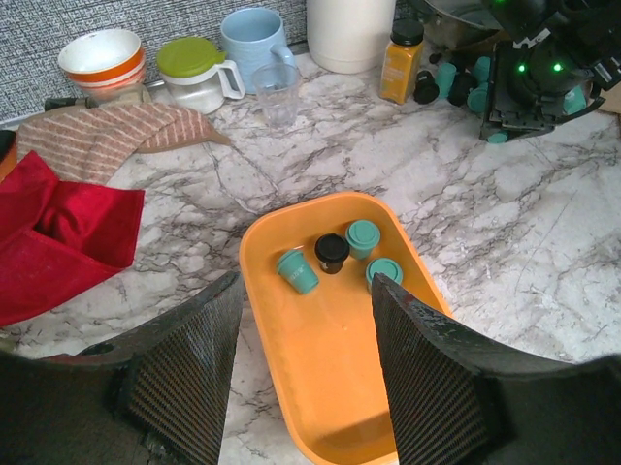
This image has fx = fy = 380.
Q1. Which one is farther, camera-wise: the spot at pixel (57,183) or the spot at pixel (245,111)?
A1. spot at pixel (245,111)

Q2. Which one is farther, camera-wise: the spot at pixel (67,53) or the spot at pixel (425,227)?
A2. spot at pixel (67,53)

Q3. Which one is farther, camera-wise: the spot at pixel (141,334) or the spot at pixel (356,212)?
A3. spot at pixel (356,212)

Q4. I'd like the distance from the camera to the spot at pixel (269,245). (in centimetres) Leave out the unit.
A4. 41.6

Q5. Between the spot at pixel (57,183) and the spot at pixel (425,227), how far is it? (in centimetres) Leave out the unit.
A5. 45.6

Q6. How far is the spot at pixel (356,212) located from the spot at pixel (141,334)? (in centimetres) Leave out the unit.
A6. 35.0

